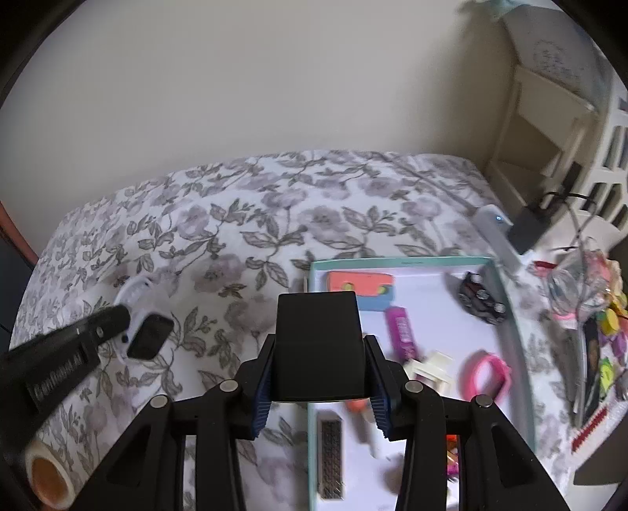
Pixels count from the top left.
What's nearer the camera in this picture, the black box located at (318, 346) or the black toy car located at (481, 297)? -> the black box
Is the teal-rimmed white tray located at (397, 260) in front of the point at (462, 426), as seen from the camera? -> no
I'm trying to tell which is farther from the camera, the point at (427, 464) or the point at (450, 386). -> the point at (450, 386)
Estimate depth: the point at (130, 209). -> 398 mm
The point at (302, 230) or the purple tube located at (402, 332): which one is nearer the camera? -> the purple tube located at (402, 332)
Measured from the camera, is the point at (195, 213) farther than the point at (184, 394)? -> yes
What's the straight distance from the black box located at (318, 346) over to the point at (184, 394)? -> 206 mm
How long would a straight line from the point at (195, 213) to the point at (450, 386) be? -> 427 mm
